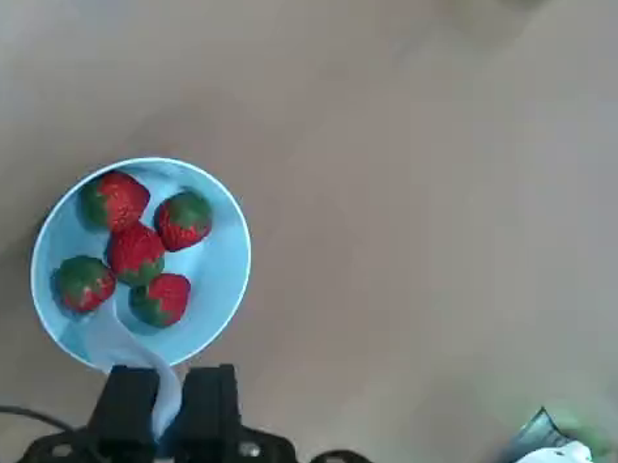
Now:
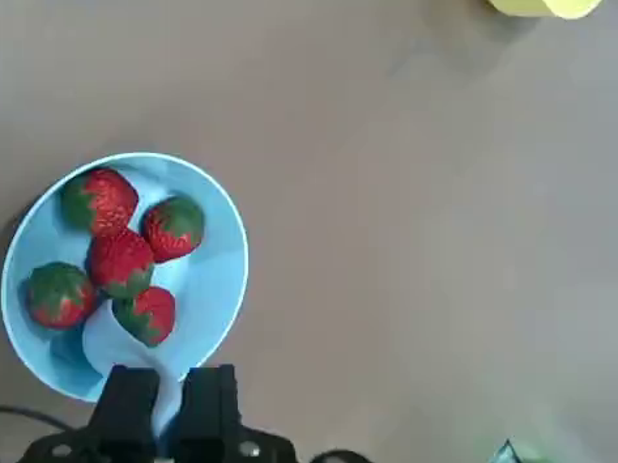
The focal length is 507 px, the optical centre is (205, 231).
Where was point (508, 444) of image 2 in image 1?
[544, 411]
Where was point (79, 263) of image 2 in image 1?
[100, 255]
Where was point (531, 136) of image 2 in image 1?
[560, 104]
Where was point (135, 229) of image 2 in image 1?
[147, 223]
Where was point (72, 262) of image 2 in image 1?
[94, 254]
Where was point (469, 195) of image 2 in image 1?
[490, 169]
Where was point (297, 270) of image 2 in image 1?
[309, 250]
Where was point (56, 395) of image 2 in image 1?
[87, 369]
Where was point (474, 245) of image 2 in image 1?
[498, 218]
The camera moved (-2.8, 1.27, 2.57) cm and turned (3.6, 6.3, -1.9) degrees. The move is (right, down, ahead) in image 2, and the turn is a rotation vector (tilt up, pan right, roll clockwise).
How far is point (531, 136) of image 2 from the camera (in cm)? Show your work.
Match in image 1: (560, 104)
Lens distortion: small
Without the rotation = (560, 104) rotated by (-3.6, -6.3, 1.9) degrees = (482, 155)
Parallax in x = 482 - 531 = -49 px
Pixels from centre = 482 - 205 = 277 px
Depth = (focal length * move right - pixels from centre * move ahead) / parallax = (507 * (-2.8) - 277 * 2.57) / (-49) = (-1419.6 - 711.89) / (-49) = -2131.49 / (-49) = 43.5 cm
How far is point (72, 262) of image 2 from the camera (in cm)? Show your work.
Match in image 1: (94, 254)
Lens distortion: small
Without the rotation = (94, 254) rotated by (-3.6, -6.3, 1.9) degrees = (32, 283)
Parallax in x = 32 - 72 = -40 px
Pixels from centre = 32 - 205 = -173 px
Depth = (focal length * move right - pixels from centre * move ahead) / parallax = (507 * (-2.8) - (-173) * 2.57) / (-40) = (-1419.6 - (-444.61)) / (-40) = -974.99 / (-40) = 24.4 cm
